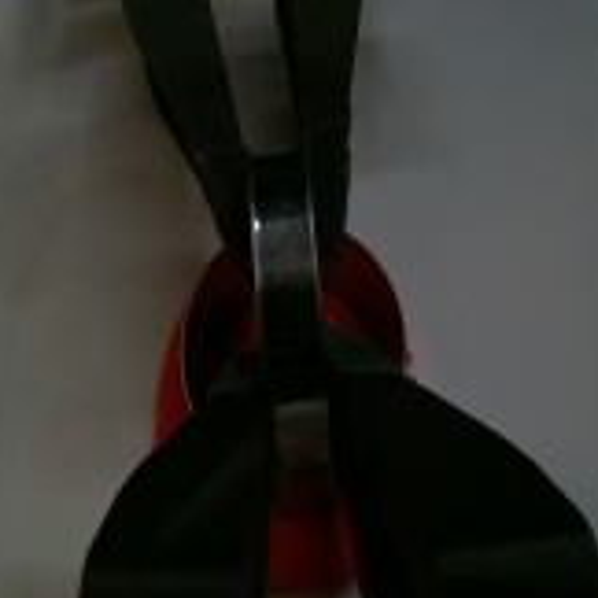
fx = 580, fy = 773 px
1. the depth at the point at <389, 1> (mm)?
218 mm, roughly.
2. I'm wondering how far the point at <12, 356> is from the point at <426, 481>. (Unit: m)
I get 0.14 m.
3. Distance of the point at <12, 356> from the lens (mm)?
The depth is 178 mm.
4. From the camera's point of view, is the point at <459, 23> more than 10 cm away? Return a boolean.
true
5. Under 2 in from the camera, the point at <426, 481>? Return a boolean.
false
